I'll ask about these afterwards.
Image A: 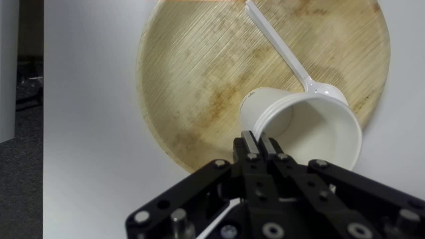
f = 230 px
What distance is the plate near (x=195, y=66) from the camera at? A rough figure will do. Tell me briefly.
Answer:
That's 10 inches.
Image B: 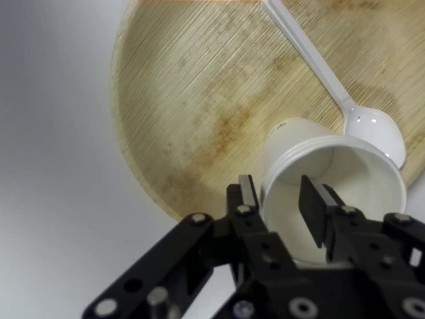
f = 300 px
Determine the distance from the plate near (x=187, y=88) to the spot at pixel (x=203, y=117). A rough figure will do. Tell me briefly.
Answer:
approx 1 inch
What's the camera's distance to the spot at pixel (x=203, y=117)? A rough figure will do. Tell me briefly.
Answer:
It's 10 inches away.
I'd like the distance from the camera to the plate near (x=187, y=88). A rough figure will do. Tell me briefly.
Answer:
Looks like 10 inches.
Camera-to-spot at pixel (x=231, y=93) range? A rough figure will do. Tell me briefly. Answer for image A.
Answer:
Maybe 10 inches.
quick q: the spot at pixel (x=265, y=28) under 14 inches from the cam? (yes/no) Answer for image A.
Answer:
yes
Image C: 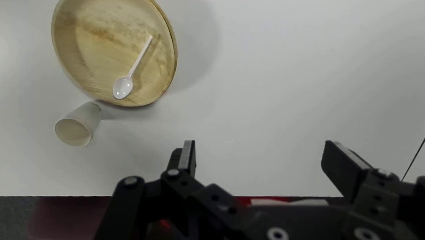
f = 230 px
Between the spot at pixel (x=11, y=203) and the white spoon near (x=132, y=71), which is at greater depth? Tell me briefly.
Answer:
The spot at pixel (x=11, y=203), I'd say.
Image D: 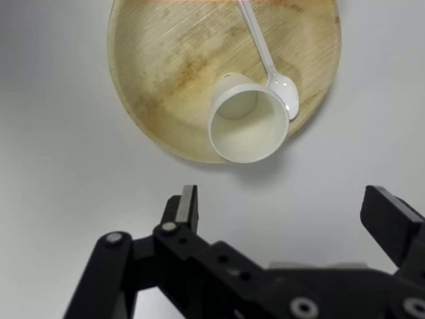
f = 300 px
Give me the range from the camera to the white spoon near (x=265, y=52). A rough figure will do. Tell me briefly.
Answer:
Somewhere near 13 inches.
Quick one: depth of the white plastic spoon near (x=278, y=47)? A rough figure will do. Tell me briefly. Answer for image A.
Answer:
Somewhere near 9 inches.
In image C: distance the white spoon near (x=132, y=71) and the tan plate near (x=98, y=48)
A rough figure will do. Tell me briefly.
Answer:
About 3 inches apart.
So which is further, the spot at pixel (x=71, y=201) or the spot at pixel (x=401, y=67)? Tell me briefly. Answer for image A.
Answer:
the spot at pixel (x=71, y=201)
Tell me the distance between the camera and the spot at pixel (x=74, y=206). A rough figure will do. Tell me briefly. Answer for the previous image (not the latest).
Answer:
The camera is 37 inches from the spot at pixel (x=74, y=206).
